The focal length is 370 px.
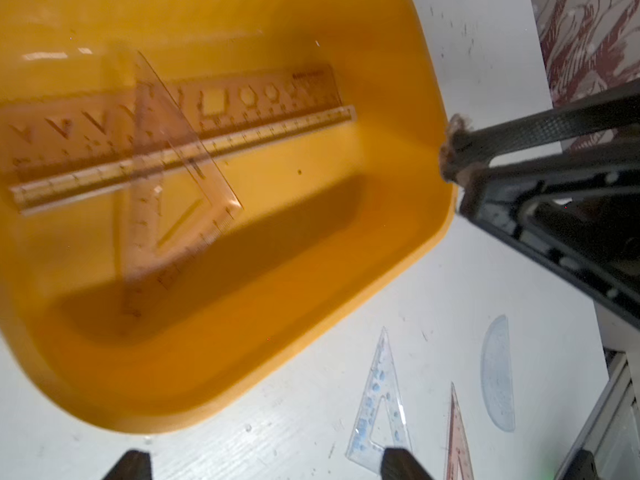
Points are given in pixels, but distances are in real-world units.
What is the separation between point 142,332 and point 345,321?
0.140 meters

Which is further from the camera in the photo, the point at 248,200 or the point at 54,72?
the point at 248,200

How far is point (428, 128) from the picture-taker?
0.813ft

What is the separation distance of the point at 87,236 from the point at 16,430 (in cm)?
8.0

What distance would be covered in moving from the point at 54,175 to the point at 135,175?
0.035 metres

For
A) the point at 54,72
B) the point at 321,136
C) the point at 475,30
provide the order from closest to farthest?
the point at 54,72, the point at 321,136, the point at 475,30

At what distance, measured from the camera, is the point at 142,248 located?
172mm

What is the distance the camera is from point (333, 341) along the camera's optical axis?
25.4 cm

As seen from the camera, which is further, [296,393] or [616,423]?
[616,423]

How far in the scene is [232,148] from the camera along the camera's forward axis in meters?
0.212

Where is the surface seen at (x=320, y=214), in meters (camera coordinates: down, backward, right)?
(-0.016, -0.253, -0.002)

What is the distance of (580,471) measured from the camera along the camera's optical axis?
474 millimetres

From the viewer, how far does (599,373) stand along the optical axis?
57.5cm

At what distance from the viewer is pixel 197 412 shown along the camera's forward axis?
12.0 cm

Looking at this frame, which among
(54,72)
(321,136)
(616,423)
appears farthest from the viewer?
(616,423)

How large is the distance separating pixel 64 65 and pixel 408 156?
202 mm

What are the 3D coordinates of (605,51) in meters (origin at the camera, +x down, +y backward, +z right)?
(-0.240, -0.579, 0.384)

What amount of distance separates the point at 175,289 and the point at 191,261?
16 millimetres

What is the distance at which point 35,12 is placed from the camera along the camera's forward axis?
136 mm

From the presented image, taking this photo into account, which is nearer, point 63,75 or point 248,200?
point 63,75

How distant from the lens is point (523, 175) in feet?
0.411

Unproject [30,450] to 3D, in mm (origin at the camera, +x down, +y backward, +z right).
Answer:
(82, -136, -120)

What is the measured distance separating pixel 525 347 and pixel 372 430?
0.822 ft
